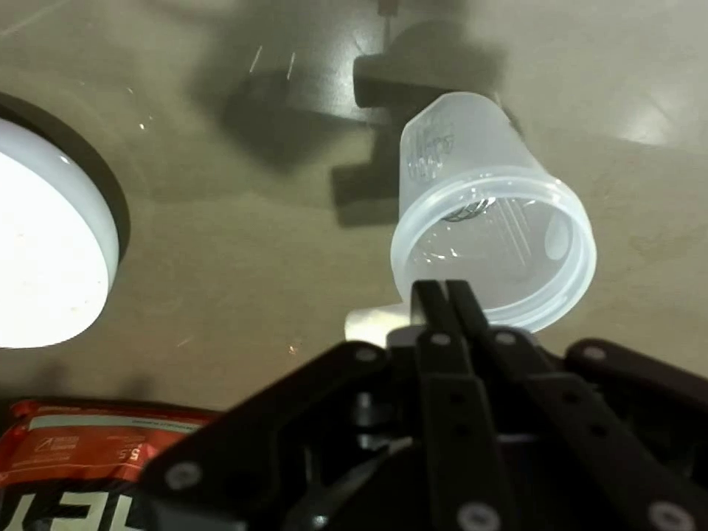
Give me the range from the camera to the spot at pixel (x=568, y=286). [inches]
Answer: 10.2 inches.
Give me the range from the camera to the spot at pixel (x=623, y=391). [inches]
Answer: 4.4 inches.
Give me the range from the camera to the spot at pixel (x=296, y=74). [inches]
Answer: 12.7 inches.
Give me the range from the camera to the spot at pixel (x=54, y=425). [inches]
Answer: 18.9 inches.
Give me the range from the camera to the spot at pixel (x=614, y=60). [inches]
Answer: 12.5 inches.
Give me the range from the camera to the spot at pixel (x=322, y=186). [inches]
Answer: 14.6 inches.
